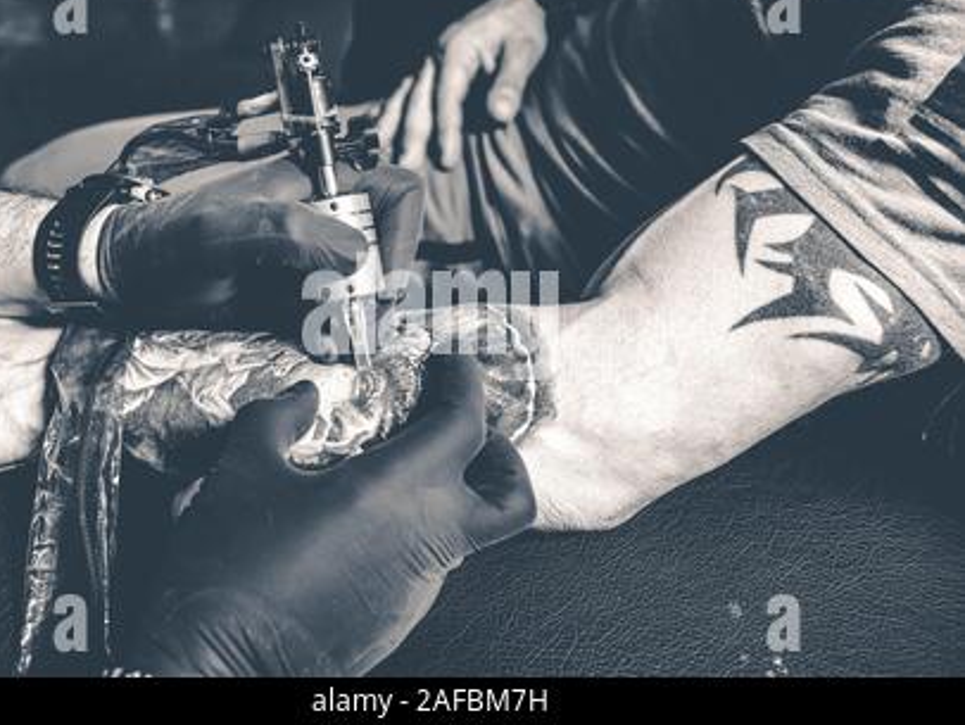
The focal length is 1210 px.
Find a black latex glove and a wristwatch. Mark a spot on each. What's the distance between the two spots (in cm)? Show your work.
Black latex glove: pixel (331, 538), depth ~ 40.2 cm
Wristwatch: pixel (70, 236), depth ~ 47.6 cm
Difference across the image ~ 15.3 cm
Depth difference = 47.6 - 40.2 = 7.4 cm
Distance = sqrt(difference across the image**2 + depth difference**2) = sqrt(15.3**2 + 7.4**2) = 17.0 cm
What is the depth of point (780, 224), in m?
0.44
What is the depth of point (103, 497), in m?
0.45
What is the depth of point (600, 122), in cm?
54.6
